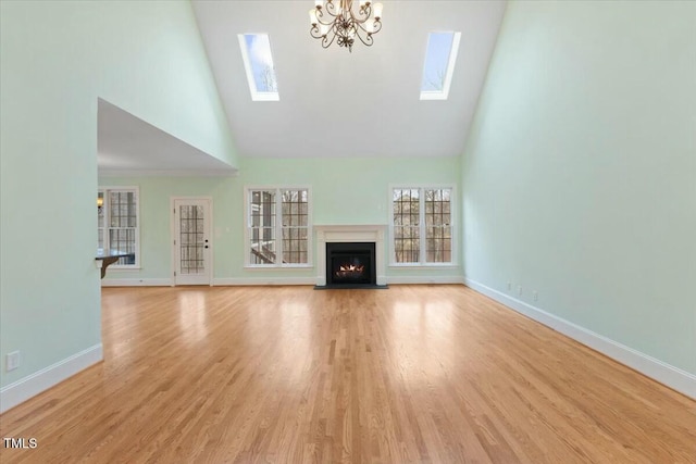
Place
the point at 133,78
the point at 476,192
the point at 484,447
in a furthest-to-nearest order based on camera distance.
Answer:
the point at 476,192, the point at 133,78, the point at 484,447

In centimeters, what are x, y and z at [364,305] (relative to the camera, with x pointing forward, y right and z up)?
(578, 27, -118)

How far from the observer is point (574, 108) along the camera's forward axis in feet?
12.7

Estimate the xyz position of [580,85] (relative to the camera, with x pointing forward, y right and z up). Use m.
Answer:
(3.78, 2.43, 1.54)

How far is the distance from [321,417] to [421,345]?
1727 mm

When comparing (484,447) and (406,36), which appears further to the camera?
(406,36)

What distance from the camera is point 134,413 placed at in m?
2.37

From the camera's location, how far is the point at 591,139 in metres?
3.62

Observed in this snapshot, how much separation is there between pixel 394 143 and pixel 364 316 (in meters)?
4.12

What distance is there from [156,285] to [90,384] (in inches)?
217

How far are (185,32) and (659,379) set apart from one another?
670 centimetres

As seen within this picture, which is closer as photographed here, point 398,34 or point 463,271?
point 398,34

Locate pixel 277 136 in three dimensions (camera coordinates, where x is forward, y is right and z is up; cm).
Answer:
(745, -145, 198)

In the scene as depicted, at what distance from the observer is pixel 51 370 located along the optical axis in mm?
2797

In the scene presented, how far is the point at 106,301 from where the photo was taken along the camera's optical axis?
6305 millimetres

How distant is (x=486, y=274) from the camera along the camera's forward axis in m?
6.50

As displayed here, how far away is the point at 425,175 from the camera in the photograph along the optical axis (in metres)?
8.04

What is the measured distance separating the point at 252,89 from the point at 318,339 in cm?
498

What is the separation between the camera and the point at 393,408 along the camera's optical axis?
2393 mm

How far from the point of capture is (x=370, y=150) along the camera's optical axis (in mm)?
7828

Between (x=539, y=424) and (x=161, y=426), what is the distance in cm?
230

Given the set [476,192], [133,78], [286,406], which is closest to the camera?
[286,406]

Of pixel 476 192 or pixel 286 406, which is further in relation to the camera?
pixel 476 192
